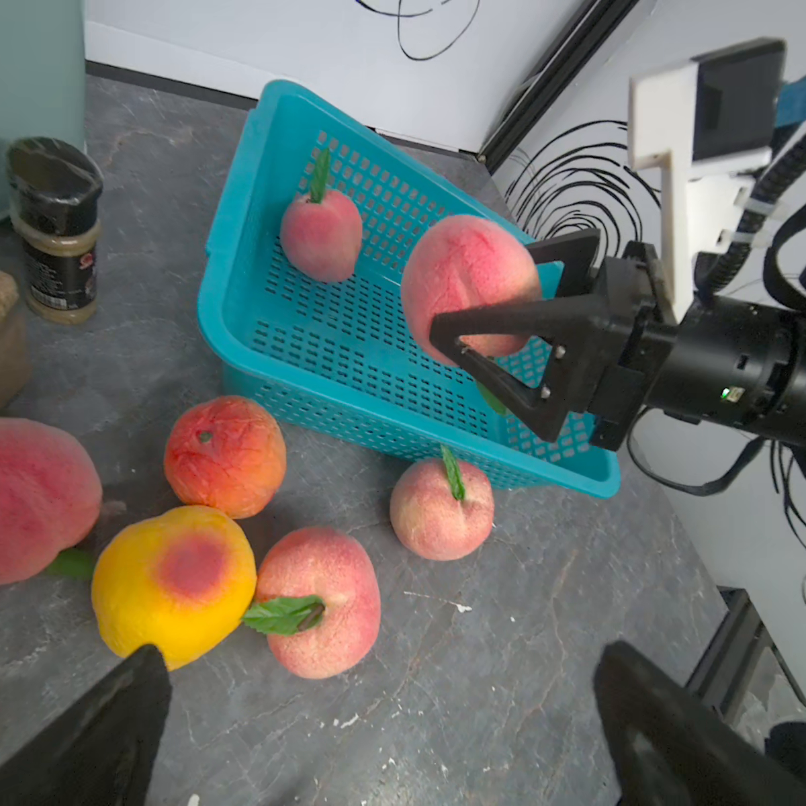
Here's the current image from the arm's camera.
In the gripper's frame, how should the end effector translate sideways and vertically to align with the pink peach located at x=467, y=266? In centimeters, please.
right 4.2 cm / up 4.7 cm
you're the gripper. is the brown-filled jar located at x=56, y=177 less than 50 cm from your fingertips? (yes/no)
yes
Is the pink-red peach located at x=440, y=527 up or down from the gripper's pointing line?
down
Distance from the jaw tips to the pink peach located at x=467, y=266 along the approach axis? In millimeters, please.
159 mm
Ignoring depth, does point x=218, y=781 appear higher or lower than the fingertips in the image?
lower
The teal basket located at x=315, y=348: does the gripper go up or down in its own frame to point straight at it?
down
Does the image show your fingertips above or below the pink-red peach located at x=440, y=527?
below
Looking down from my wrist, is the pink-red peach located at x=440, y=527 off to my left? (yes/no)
no
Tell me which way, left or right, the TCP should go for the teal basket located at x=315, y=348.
left
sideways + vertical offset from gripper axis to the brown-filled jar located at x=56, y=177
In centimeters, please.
left 16.0 cm / up 8.3 cm
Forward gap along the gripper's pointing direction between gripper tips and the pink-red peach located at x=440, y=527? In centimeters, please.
18.7 cm
